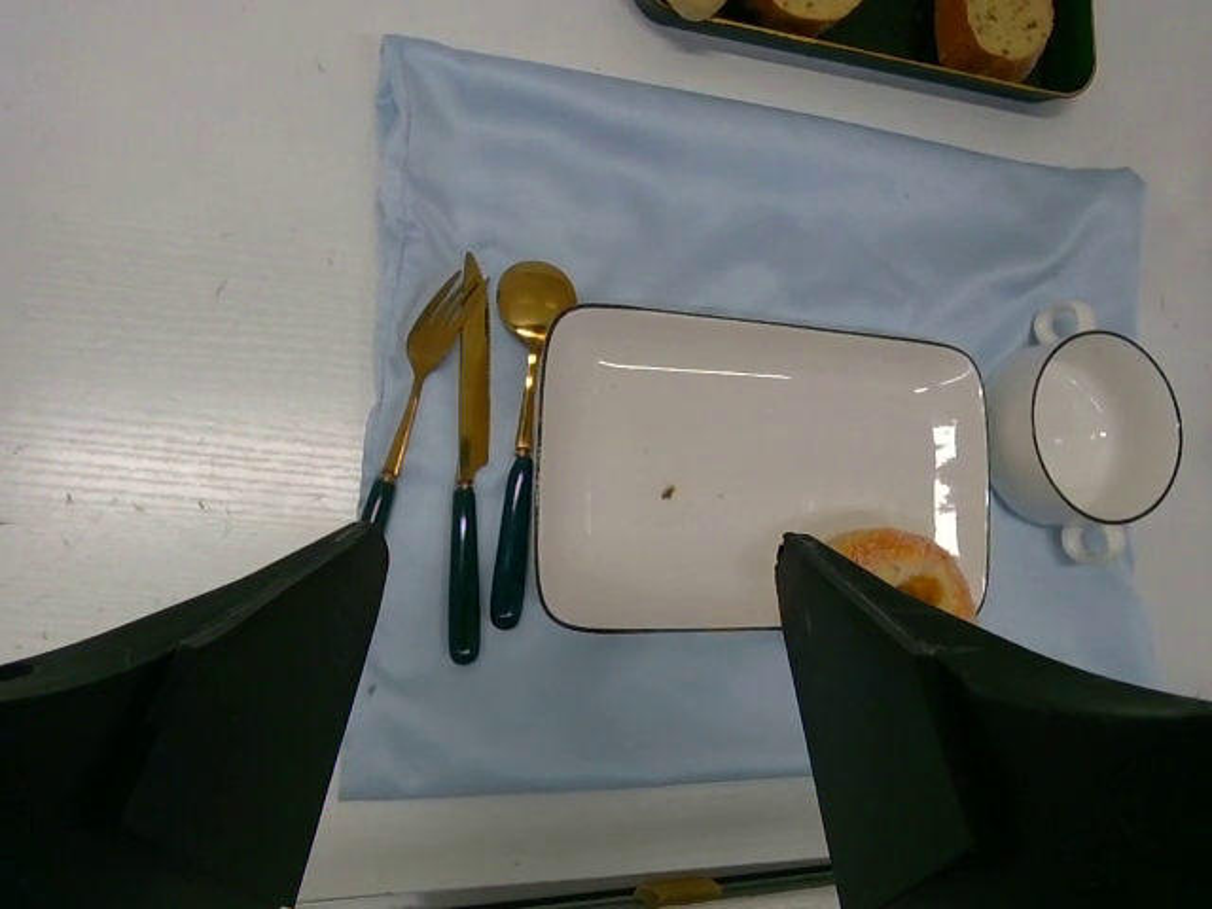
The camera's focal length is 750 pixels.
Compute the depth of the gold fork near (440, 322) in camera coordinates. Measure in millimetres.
355 millimetres, roughly.

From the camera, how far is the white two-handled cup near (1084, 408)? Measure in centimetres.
The camera is 44 centimetres from the white two-handled cup near (1084, 408).

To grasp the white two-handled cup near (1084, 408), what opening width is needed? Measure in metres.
roughly 0.12 metres

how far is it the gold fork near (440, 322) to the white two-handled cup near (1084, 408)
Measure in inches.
My estimate is 15 inches.

